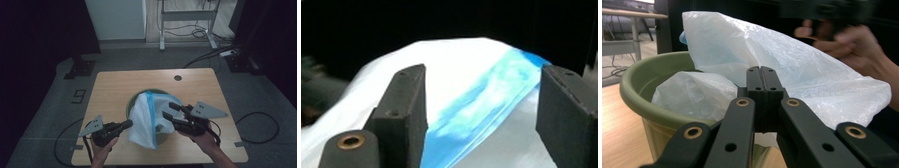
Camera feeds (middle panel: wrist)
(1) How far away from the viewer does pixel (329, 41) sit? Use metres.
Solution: around 1.18 m
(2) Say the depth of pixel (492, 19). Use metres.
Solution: around 1.66 m
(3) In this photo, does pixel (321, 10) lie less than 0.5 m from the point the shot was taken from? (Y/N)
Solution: N
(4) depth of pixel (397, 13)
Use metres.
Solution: around 1.31 m
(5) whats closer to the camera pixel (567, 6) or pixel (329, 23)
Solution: pixel (329, 23)
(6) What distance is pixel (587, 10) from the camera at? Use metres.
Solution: around 1.47 m
